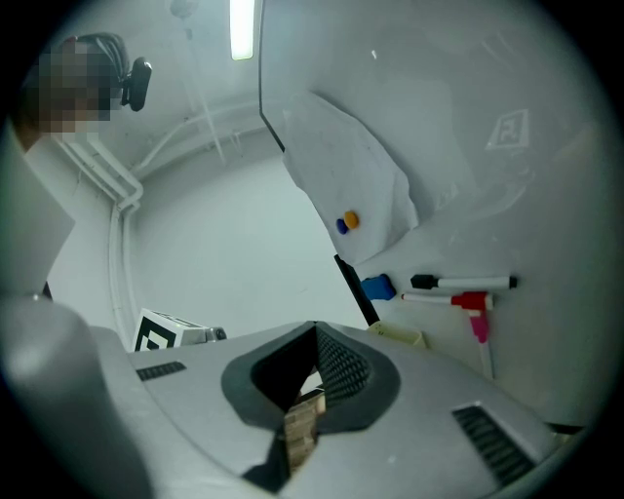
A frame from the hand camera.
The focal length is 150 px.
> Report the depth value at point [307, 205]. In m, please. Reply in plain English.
Roughly 1.7 metres.
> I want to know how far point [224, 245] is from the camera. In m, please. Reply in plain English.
Somewhere near 1.4 metres.
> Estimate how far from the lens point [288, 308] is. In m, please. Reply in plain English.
The depth is 1.3 metres.
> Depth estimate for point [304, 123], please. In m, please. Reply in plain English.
Point [304, 123] sits about 0.2 metres away.
